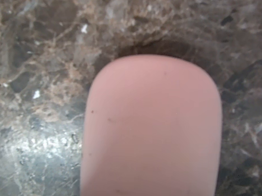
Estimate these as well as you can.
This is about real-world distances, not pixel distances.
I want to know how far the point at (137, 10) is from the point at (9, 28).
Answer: 5.7 cm
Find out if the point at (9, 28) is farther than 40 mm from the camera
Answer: Yep
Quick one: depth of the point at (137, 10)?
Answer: 8.4 cm
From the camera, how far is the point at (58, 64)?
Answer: 9.1 cm
